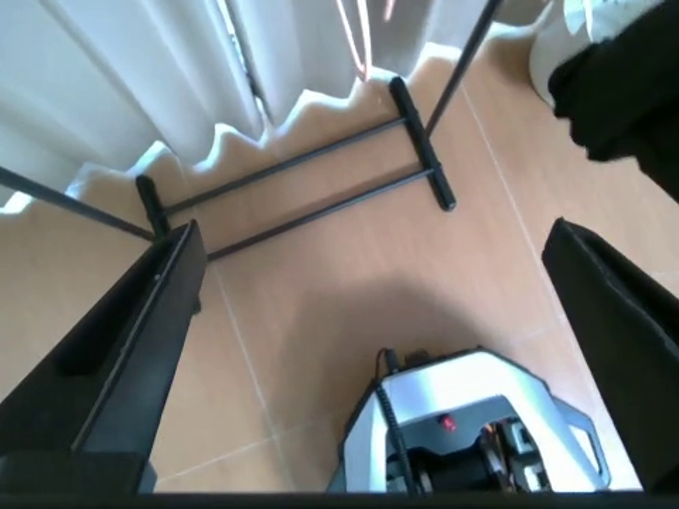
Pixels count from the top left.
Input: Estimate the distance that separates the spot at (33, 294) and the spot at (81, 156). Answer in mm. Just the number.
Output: 411
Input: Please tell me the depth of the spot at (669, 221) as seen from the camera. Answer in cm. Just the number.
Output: 121.8
